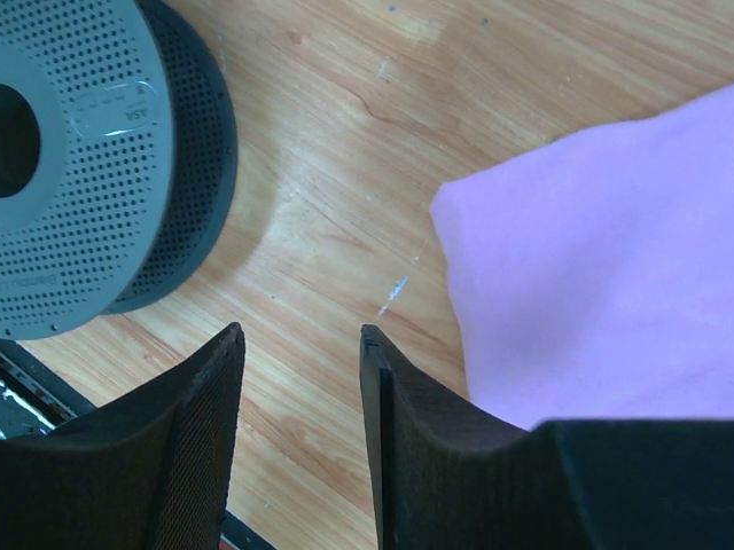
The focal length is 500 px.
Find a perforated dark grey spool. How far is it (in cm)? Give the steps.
Position in the image: (204, 177)
Edge pixels: (165, 295), (194, 30)
Span in the image = √((194 − 165)² + (295 − 30)²) = 267 px
True span ≈ 15.1 cm
Distance = focal length × true span ÷ span in the image = 500 × 15.1 ÷ 267 = 28.3 cm
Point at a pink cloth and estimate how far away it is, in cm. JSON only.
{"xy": [626, 240], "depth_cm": 20.5}
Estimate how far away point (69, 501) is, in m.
0.05
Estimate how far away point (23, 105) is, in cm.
24.6
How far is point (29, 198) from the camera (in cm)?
23.8
